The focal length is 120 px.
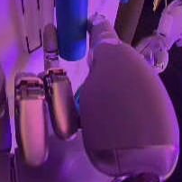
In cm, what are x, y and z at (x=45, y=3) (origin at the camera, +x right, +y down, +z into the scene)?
(-4.5, -7.0, 10.3)

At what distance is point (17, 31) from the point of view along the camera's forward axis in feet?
0.34

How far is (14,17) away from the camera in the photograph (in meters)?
0.10

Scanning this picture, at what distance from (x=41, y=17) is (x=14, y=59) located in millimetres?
51

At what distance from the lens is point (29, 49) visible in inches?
4.62

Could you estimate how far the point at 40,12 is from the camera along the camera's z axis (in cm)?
10.4

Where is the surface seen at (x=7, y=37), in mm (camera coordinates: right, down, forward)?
(-84, -41, 99)

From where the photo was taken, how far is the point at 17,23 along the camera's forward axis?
100 mm

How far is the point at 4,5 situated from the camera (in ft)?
0.26

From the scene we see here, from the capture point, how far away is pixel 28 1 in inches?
3.43

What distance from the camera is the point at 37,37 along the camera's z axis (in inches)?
4.65

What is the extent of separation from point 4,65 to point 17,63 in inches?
0.71

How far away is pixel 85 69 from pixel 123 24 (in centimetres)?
22.4

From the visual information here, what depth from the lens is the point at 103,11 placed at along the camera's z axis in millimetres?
225

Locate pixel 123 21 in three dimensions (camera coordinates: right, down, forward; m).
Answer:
(0.115, -0.185, 0.384)

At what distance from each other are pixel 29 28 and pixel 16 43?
0.02 metres
